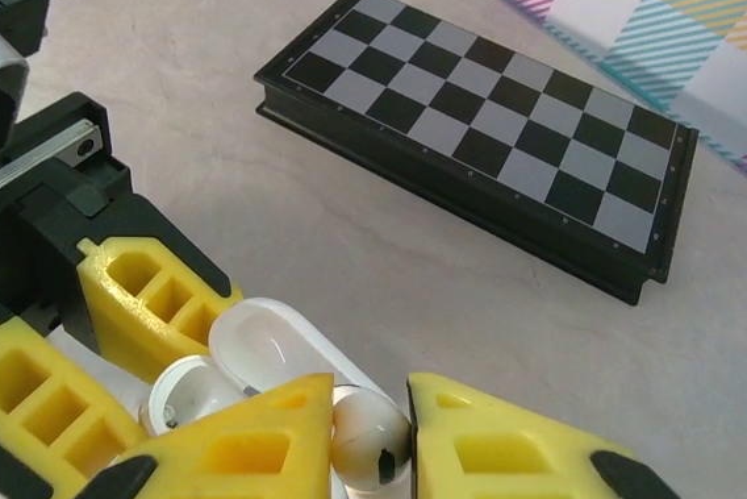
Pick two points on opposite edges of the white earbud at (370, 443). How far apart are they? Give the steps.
Physical span ≈ 1.7 cm
Edges: (368, 492), (374, 392)
Apparent span = √((374 − 368)² + (492 − 392)²) = 100 px
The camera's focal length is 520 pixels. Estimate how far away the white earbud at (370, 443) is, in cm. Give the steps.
Depth = focal length × physical span / apparent span = 520 × 1.7 / 100 = 8.8 cm
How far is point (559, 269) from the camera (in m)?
0.409
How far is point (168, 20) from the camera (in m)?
0.526
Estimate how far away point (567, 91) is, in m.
0.471
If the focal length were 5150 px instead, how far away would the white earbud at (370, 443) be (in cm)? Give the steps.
Depth = focal length × physical span / apparent span = 5150 × 1.7 / 100 = 87.5 cm
